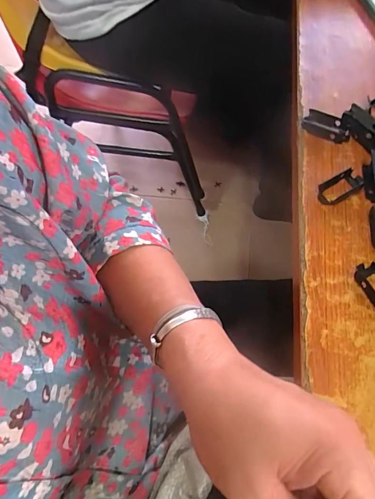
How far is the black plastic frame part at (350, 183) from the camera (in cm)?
32.4
